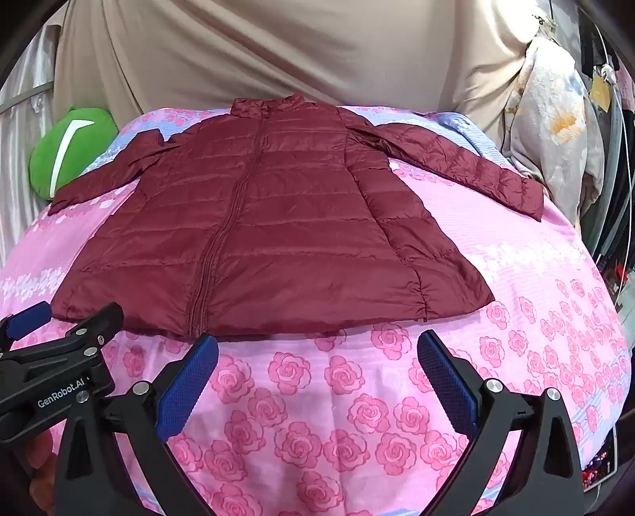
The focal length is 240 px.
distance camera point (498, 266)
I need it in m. The depth is 0.296 m.
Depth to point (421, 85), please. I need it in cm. 59.4 cm or so.
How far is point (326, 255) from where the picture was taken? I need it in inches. I'd say 10.0 in.
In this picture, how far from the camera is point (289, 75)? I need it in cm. Around 56.7 cm.
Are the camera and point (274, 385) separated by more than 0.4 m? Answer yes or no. no
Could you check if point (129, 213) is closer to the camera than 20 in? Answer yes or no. yes
